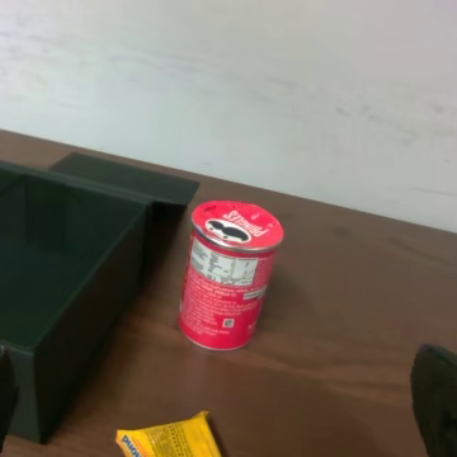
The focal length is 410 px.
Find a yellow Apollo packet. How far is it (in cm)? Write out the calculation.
Location: (180, 438)
Opposite edges: (117, 434), (211, 434)
Span in pixels = 211 - 117 = 94 px
Real span ≈ 5.4 cm
Distance = focal length · real span / span in pixels = 410 · 5.4 / 94 = 23.6 cm
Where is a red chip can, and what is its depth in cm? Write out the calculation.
Location: (238, 234)
Opposite edges: (221, 349), (240, 204)
Span in pixels = √((240 - 221)² + (349 - 204)²) = 146 px
Real span ≈ 11.6 cm
Distance = focal length · real span / span in pixels = 410 · 11.6 / 146 = 32.6 cm
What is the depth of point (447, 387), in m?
0.08
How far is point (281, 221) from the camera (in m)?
0.54
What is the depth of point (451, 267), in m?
0.51
